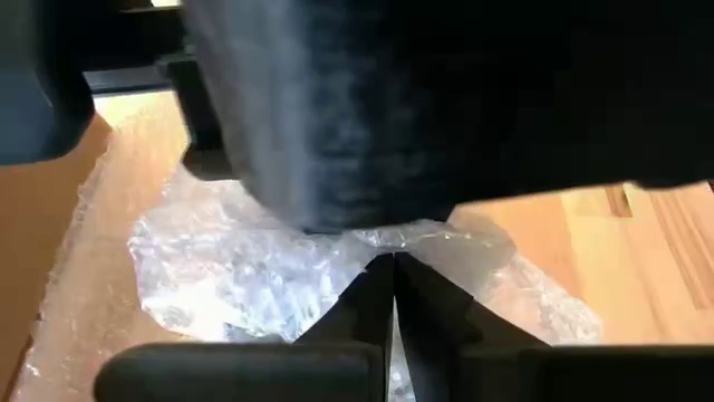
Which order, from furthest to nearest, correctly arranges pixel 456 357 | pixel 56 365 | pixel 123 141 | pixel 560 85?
pixel 123 141, pixel 56 365, pixel 456 357, pixel 560 85

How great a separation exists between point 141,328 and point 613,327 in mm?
286

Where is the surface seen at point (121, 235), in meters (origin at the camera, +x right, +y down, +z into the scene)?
(-0.166, 0.021, 0.249)

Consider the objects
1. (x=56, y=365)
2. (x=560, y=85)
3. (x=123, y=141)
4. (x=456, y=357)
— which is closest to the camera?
(x=560, y=85)

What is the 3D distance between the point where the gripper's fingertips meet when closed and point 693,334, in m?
0.22

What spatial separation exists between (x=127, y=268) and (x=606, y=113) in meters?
0.27

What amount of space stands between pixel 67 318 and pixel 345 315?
24.4 cm

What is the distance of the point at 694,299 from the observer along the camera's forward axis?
221 millimetres

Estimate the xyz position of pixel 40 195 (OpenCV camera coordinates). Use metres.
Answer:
(-0.200, -0.006, 0.224)

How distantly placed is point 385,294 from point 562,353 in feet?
0.15

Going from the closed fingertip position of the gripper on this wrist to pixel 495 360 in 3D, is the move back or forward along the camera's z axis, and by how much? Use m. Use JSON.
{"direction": "back", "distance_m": 0.065}

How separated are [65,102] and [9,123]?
1.2 centimetres

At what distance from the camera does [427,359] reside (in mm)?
71

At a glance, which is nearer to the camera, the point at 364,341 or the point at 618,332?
the point at 364,341

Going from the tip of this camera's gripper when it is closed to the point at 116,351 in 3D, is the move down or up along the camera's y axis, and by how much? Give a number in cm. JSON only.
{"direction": "down", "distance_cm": 6.8}

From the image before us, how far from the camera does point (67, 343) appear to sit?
0.707 feet

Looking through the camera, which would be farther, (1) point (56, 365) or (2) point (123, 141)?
(2) point (123, 141)

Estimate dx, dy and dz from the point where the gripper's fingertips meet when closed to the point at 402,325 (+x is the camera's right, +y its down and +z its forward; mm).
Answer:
(1, 11, -18)

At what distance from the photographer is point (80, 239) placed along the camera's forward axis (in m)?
0.25

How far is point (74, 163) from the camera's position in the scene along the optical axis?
0.25 metres

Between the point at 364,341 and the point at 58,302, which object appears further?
the point at 58,302

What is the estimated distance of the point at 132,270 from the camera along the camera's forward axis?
0.777 feet

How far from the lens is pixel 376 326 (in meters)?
0.06

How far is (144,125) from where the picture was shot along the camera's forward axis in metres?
0.30

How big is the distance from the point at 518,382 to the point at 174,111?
1.082 ft

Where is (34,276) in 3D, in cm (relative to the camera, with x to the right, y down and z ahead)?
(-20.0, 4.4, 21.9)

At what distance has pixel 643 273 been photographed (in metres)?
0.23
